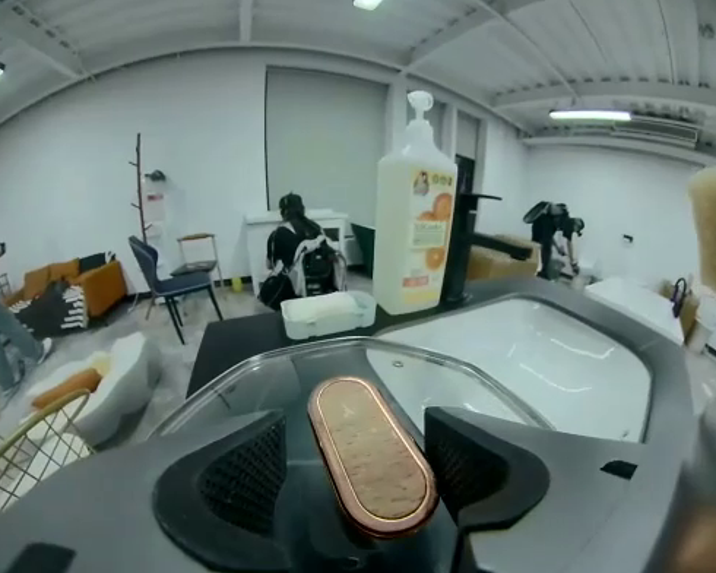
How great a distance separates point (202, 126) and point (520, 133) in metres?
5.44

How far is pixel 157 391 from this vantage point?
95.1 cm

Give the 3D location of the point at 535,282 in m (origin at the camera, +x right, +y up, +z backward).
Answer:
(0.504, 0.017, -0.537)

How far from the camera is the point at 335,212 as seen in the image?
8.374 ft

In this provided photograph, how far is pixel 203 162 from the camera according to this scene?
6.432ft

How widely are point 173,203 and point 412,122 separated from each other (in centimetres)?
275.1

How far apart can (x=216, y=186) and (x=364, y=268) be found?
206.7cm

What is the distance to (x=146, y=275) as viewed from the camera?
114.3cm

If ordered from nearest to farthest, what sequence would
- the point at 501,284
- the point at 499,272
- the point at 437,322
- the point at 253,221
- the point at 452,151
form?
the point at 437,322 → the point at 501,284 → the point at 253,221 → the point at 499,272 → the point at 452,151

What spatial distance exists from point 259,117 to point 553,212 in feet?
12.87

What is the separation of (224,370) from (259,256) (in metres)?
2.12

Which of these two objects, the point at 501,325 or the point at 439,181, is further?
the point at 501,325

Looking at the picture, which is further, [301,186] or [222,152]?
[301,186]

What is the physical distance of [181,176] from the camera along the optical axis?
1.89 m

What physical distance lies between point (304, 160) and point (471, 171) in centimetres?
289.9

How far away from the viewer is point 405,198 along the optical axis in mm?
259

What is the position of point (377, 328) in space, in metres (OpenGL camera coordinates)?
(0.027, -0.056, -0.291)

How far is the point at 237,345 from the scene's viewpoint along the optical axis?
243 millimetres

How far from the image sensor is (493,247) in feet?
0.97

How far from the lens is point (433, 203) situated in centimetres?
27.1

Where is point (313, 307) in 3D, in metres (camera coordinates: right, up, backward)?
(-0.057, -0.027, -0.278)

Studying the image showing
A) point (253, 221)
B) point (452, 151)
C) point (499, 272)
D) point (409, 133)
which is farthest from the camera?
point (452, 151)

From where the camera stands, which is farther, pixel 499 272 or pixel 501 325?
pixel 499 272
